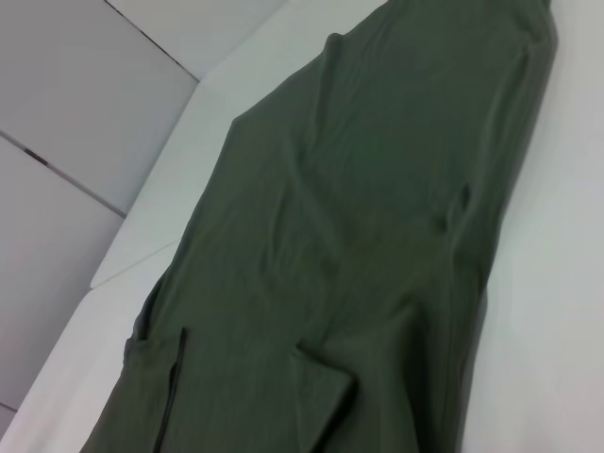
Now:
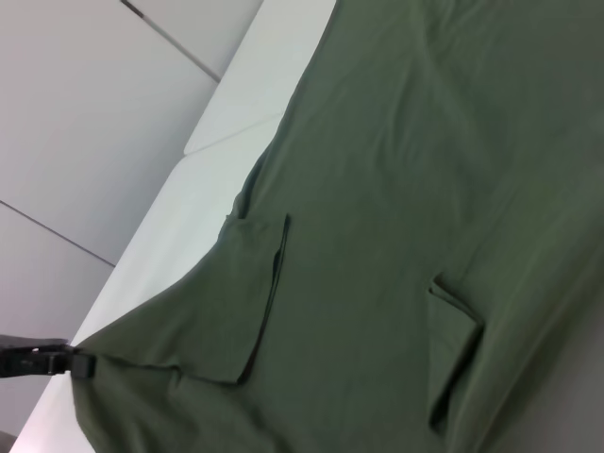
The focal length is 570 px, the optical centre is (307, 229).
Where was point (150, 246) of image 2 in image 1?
[52, 385]
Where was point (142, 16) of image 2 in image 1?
[46, 163]
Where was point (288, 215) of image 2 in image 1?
[184, 329]
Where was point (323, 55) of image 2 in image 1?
[215, 183]
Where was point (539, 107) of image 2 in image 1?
[381, 207]
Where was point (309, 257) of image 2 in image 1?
[203, 365]
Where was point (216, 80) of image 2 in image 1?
[122, 216]
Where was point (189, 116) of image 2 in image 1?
[95, 252]
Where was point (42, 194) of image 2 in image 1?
out of view
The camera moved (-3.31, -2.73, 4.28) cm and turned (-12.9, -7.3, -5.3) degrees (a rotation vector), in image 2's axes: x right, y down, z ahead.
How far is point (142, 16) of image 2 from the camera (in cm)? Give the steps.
Same point in image 1: (46, 163)
Lens distortion: small
Without the rotation = (46, 163) rotated by (12.9, 7.3, 5.3) degrees = (131, 13)
Disparity in x = 131 - 142 = -11 px
Pixels from centre = 131 - 307 = -176 px
Depth = (focal length * move right - pixels from centre * move ahead) / disparity = (570 * (-3.31) - (-176) * 4.28) / (-11) = (-1886.7 - (-753.28)) / (-11) = -1133.42 / (-11) = 103.0 cm
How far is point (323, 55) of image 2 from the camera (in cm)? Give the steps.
Same point in image 1: (215, 183)
Lens distortion: small
Without the rotation = (215, 183) rotated by (12.9, 7.3, 5.3) degrees = (297, 45)
Disparity in x = 297 - 323 = -26 px
Pixels from centre = 297 - 307 = -10 px
Depth = (focal length * move right - pixels from centre * move ahead) / disparity = (570 * (-3.31) - (-10) * 4.28) / (-26) = (-1886.7 - (-42.8)) / (-26) = -1843.9 / (-26) = 70.9 cm
